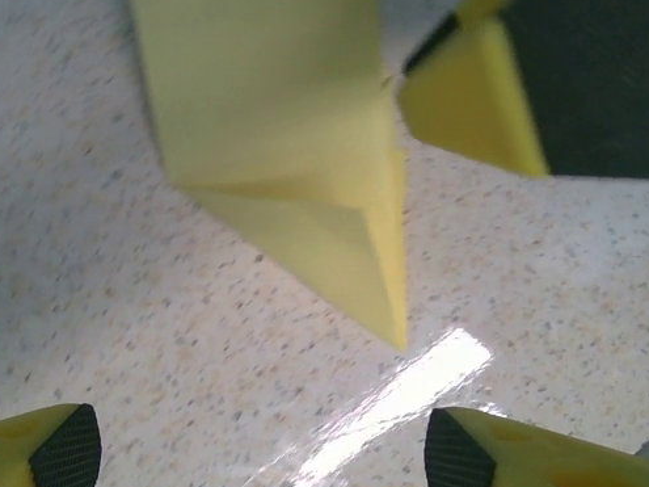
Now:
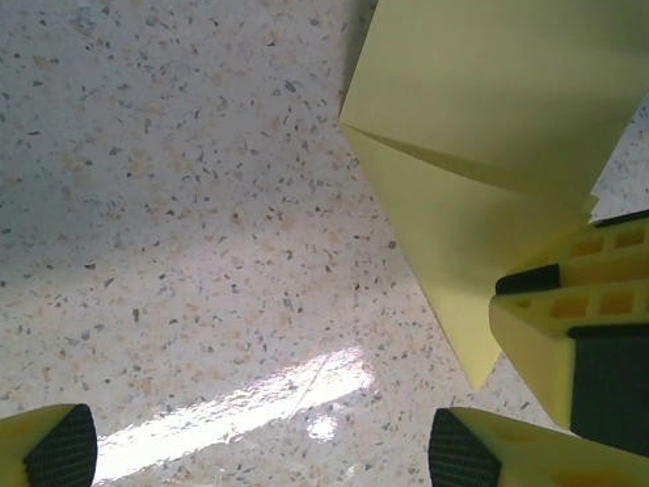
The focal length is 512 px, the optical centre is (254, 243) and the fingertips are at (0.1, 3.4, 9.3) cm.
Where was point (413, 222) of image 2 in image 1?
[270, 232]
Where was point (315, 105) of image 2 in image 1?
[143, 179]
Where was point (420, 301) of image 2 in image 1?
[307, 294]
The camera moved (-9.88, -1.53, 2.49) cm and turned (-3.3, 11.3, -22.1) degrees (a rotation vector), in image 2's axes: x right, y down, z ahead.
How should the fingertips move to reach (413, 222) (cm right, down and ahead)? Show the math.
Same point in image 1: (270, 232)
Lens distortion: small
With the camera's turn undone = (270, 232) rotated by (3.3, -11.3, 22.1) degrees = (179, 190)
Disparity in x = 179 − 413 = -234 px
Pixels from centre = 179 − 254 = -75 px
Depth = (focal length × move right − pixels from centre × move ahead) / disparity = (512 × (-9.88) − (-75) × 2.49) / (-234) = (-5058.56 − (-186.75)) / (-234) = -4871.81 / (-234) = 20.8 cm
Right of the camera = (x − centre x) × depth / focal length = (413 − 254) × 20.8 / 512 = 6.5 cm
Down from the camera = (y − centre y) × depth / focal length = (222 − 243) × 20.8 / 512 = -0.9 cm
From the fingertips = (right, down, depth) − fingertips = (6.5, -0.9, 20.8) − (0.1, 3.4, 9.3) = (6.4, -4.3, 11.5) cm
Between the fingers? no
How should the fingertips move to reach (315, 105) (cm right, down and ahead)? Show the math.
Same point in image 1: (143, 179)
Lens distortion: small
With the camera's turn undone = (143, 179) rotated by (3.3, -11.3, 22.1) degrees = (73, 85)
Disparity in x = 73 − 315 = -242 px
Pixels from centre = 73 − 254 = -181 px
Depth = (focal length × move right − pixels from centre × move ahead) / disparity = (512 × (-9.88) − (-181) × 2.49) / (-242) = (-5058.56 − (-450.69)) / (-242) = -4607.87 / (-242) = 19.0 cm
Right of the camera = (x − centre x) × depth / focal length = (315 − 254) × 19.0 / 512 = 2.3 cm
Down from the camera = (y − centre y) × depth / focal length = (105 − 243) × 19.0 / 512 = -5.1 cm
From the fingertips = (right, down, depth) − fingertips = (2.3, -5.1, 19.0) − (0.1, 3.4, 9.3) = (2.2, -8.5, 9.7) cm
Between the fingers? no
